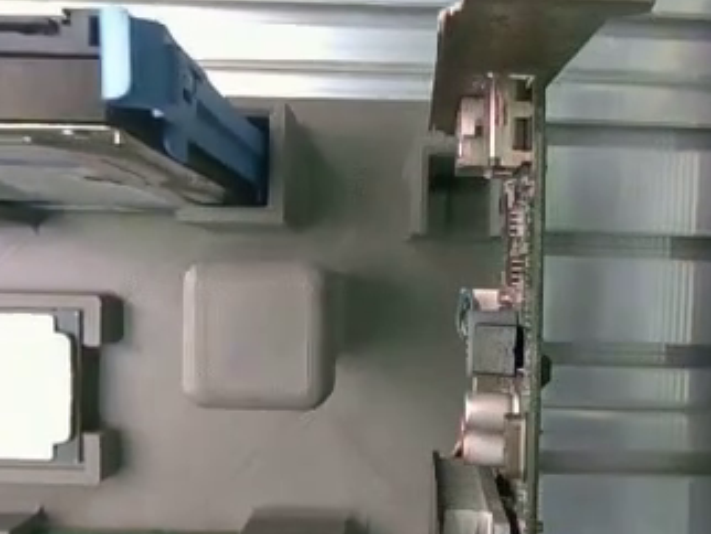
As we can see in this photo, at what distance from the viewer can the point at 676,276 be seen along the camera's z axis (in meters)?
0.307

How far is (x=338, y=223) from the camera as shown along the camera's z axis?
310 millimetres

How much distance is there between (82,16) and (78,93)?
0.014 meters

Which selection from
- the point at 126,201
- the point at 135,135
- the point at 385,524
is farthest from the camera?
the point at 385,524

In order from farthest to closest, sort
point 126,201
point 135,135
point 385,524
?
point 385,524, point 126,201, point 135,135

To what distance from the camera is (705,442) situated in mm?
304

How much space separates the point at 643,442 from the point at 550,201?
94 millimetres

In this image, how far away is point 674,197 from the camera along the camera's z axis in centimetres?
30.7

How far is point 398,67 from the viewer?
1.039ft

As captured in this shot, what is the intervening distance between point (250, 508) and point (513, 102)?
217mm

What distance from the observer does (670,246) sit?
1.008 ft

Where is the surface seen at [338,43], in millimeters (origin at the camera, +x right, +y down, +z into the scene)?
(-5, -80, 318)

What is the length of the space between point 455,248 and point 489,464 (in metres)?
0.167

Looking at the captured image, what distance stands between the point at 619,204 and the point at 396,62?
95mm

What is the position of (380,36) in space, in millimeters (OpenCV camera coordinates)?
(10, -83, 317)

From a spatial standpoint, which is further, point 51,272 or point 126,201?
point 51,272

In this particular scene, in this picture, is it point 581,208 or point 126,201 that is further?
point 581,208

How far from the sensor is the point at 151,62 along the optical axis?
161 millimetres

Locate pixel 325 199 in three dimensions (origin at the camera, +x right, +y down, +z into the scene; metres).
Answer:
(-0.010, -0.023, 0.310)

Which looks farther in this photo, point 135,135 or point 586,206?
point 586,206

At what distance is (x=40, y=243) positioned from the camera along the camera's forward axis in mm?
315

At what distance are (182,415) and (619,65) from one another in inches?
7.88

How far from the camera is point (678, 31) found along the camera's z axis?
308 millimetres
